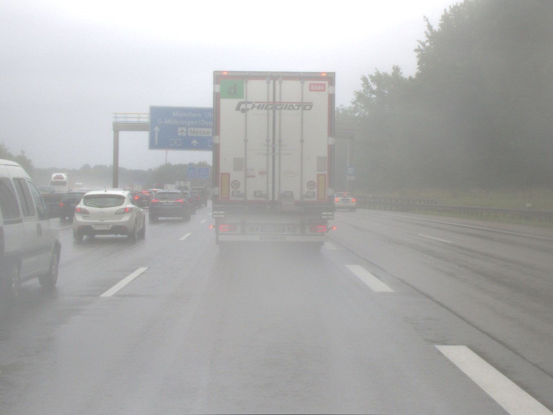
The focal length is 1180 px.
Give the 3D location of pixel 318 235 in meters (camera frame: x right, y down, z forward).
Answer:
(0.88, 0.58, 25.12)

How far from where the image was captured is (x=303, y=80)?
25.0m

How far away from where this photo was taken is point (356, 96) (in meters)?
24.9

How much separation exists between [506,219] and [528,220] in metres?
4.04

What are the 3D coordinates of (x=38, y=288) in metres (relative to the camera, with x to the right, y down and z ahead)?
(-2.79, 0.95, 13.90)

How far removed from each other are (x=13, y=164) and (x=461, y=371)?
7.55 meters

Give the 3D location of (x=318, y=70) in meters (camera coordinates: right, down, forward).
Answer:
(0.88, -2.87, 24.94)

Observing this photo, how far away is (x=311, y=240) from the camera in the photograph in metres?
25.0

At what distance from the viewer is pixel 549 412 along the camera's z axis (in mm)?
8074

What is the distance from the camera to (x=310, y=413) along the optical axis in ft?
81.1

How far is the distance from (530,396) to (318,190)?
1644cm

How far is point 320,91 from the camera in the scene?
25.0 m

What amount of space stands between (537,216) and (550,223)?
6.12m

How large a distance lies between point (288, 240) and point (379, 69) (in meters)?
4.05

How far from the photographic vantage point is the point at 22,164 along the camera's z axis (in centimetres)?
1572

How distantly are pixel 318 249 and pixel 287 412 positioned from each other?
11.3 feet

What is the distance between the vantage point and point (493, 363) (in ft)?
33.7

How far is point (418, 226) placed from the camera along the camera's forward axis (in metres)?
24.8
